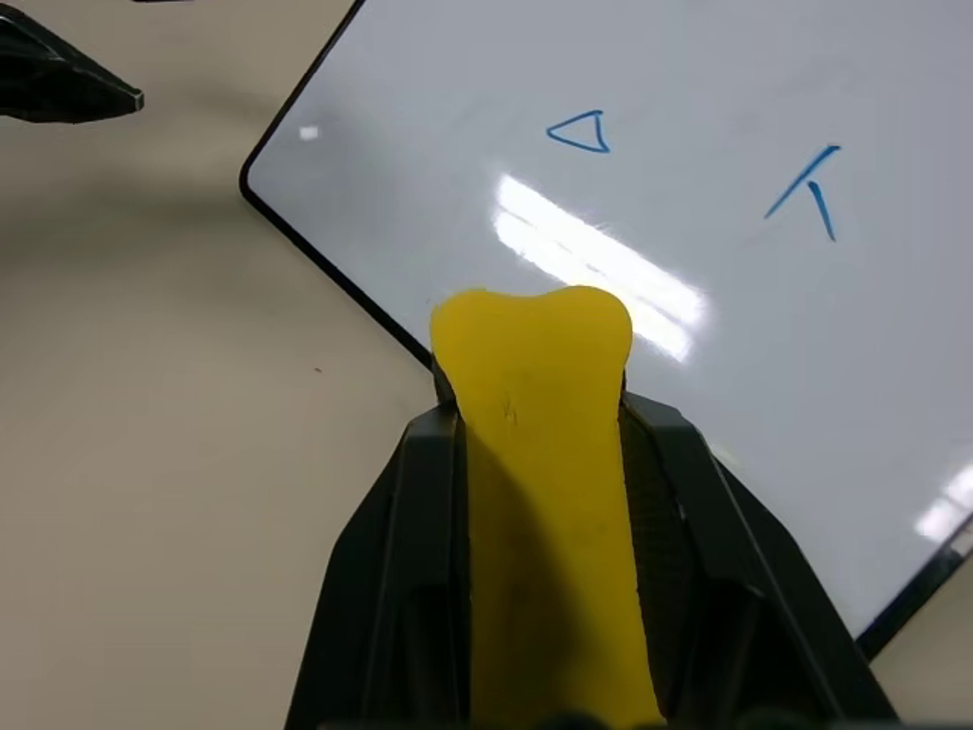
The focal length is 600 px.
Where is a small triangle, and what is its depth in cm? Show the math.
Pixel: (579, 122)
Edge pixels: (553, 139), (601, 131)
Apparent size = √((601 − 553)² + (139 − 131)²) = 49 px
Actual size ≈ 1.3 cm
Distance = focal length × actual size ÷ apparent size = 600 × 1.3 ÷ 49 = 15.9 cm
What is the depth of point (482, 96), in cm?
17.9
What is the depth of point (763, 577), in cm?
6.2
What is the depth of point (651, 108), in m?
0.157
